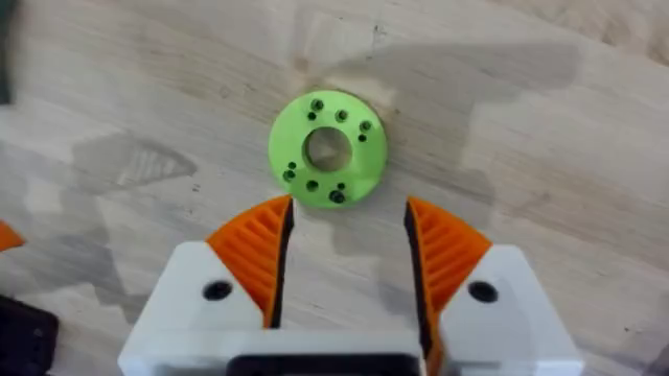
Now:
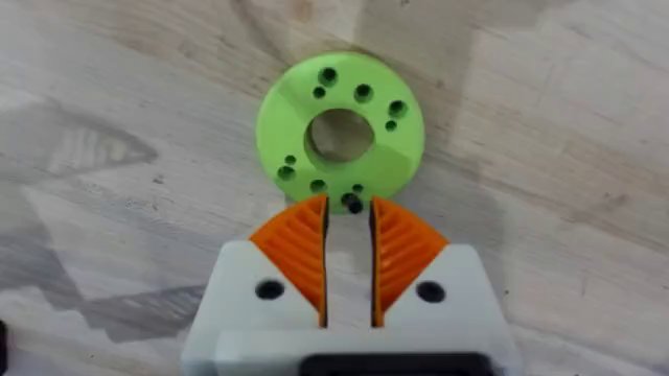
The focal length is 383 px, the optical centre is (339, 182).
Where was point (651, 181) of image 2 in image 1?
[565, 180]
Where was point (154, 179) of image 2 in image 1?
[193, 188]
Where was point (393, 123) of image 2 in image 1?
[363, 136]
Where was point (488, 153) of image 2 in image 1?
[438, 161]
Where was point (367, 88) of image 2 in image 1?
[344, 113]
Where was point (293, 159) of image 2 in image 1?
[294, 164]
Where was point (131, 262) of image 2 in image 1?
[167, 259]
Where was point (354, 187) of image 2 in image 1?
[339, 186]
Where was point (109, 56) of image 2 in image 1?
[171, 99]
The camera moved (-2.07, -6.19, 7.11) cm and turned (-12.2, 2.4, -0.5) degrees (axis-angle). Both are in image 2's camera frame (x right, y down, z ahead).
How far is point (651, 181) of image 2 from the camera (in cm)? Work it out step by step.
In image 1: (565, 180)
Lens distortion: small
With the camera's turn undone = (565, 180) rotated by (12.2, -2.4, 0.5) degrees = (549, 100)
Parallax in x = 549 - 651 = -102 px
Pixels from centre = 549 - 339 = 210 px
Depth = (focal length * move right - pixels from centre * move ahead) / parallax = (383 * (-2.07) - 210 * 7.11) / (-102) = (-792.81 - 1493.1) / (-102) = -2285.91 / (-102) = 22.4 cm
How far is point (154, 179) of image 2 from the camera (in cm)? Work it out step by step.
In image 1: (193, 188)
Lens distortion: small
With the camera's turn undone = (193, 188) rotated by (12.2, -2.4, 0.5) degrees = (171, 103)
Parallax in y = 103 - 179 = -76 px
Pixels from centre = 103 - 182 = -79 px
Depth = (focal length * move down - pixels from centre * move ahead) / parallax = (383 * (-6.19) - (-79) * 7.11) / (-76) = (-2370.77 - (-561.69)) / (-76) = -1809.08 / (-76) = 23.8 cm
